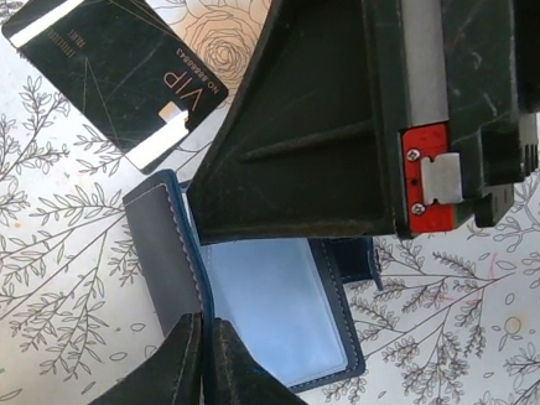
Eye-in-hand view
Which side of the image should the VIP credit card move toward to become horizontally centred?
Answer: right
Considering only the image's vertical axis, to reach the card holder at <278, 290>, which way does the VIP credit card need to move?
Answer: down
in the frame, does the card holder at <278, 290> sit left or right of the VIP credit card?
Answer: right
